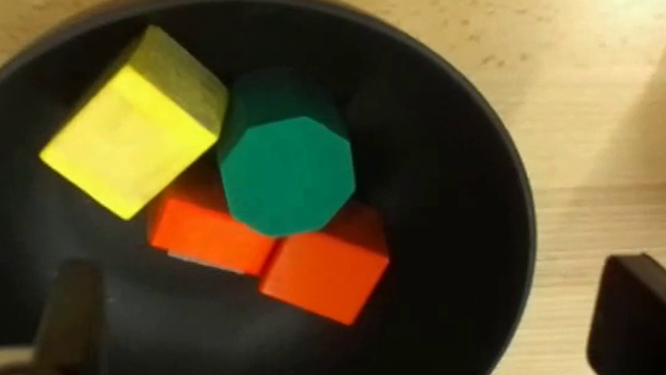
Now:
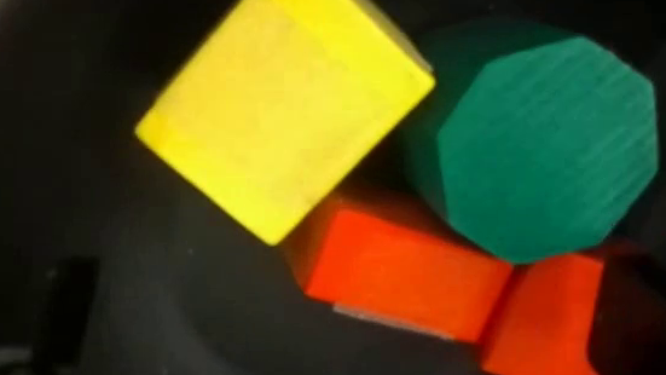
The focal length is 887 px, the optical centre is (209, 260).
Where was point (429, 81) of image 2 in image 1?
[214, 137]
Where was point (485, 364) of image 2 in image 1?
[263, 289]
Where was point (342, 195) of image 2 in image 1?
[171, 190]
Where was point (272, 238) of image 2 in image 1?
[125, 216]
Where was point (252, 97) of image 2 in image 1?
[106, 142]
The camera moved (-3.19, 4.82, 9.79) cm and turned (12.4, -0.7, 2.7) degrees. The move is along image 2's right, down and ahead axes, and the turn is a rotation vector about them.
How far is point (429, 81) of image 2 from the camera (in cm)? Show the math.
Same point in image 1: (214, 137)
Lens distortion: small
With the camera's turn undone = (214, 137) rotated by (-12.4, 0.7, -2.7) degrees = (224, 329)
Parallax in y = 329 − 81 = 248 px
Pixels from centre = 329 − 260 = 69 px
Depth = (focal length × move down − pixels from centre × move ahead) / parallax = (887 × 4.82 − 69 × 9.79) / 248 = (4275.34 − 675.51) / 248 = 3599.83 / 248 = 14.5 cm
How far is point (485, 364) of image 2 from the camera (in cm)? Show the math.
Same point in image 1: (263, 289)
Lens distortion: small
With the camera's turn undone = (263, 289) rotated by (-12.4, 0.7, -2.7) degrees = (282, 483)
Parallax in x = 282 − 485 = -203 px
Pixels from centre = 282 − 209 = 73 px
Depth = (focal length × move right − pixels from centre × move ahead) / parallax = (887 × (-3.19) − 73 × 9.79) / (-203) = (-2829.53 − 714.67) / (-203) = -3544.2 / (-203) = 17.5 cm
